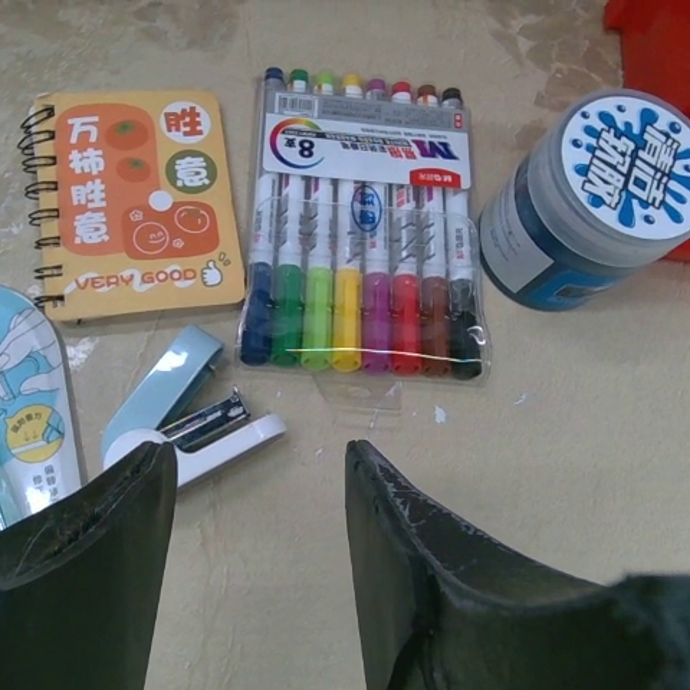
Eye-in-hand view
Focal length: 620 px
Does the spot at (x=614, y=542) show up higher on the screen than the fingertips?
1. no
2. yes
1
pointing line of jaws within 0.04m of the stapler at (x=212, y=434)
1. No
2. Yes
1
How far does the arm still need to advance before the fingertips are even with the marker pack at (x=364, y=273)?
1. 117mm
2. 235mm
1
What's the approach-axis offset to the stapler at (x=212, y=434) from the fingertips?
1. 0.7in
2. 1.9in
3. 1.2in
2
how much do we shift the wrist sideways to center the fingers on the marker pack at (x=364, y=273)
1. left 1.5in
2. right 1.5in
2
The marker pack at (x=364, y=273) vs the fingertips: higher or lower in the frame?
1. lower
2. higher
2
